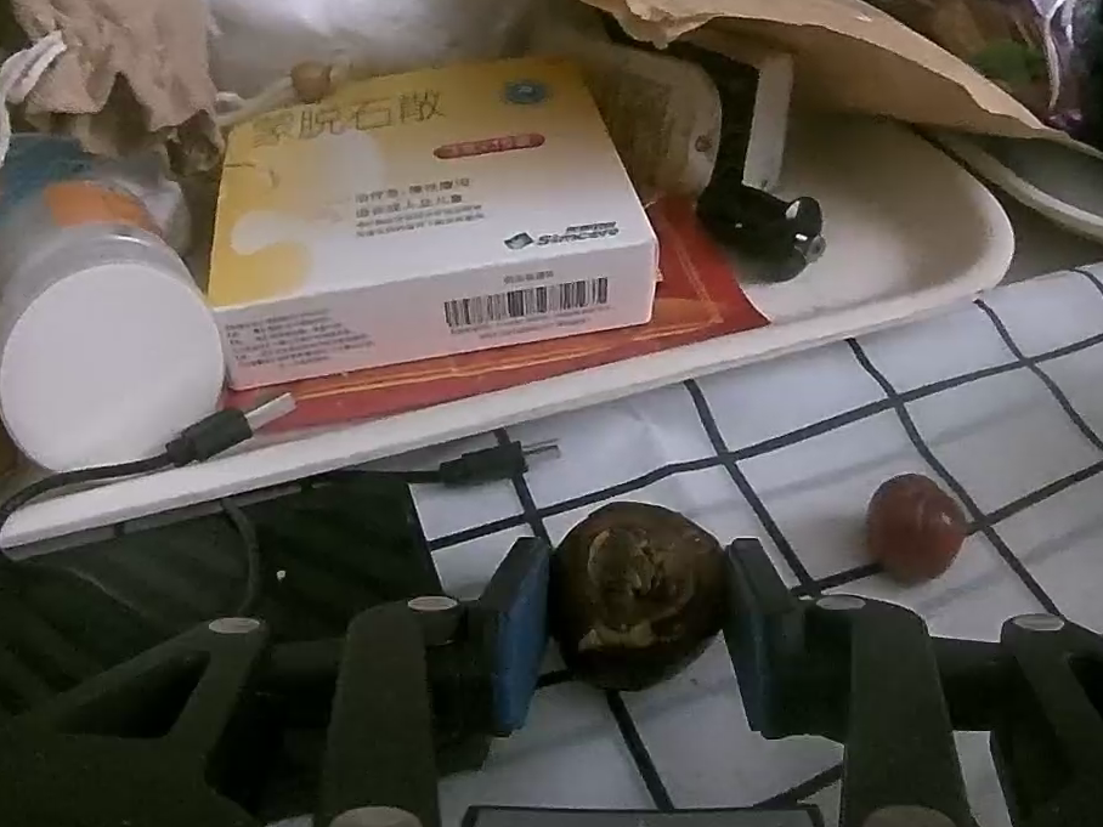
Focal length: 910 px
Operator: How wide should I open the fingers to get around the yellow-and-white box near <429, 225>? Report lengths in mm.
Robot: 107 mm
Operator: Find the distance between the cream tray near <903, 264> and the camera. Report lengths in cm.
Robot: 25.7 cm
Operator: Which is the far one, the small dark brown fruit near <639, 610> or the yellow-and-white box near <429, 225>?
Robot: the yellow-and-white box
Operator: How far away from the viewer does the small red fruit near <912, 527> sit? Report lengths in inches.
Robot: 6.9 in
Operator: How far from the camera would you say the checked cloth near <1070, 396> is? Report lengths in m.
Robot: 0.222 m
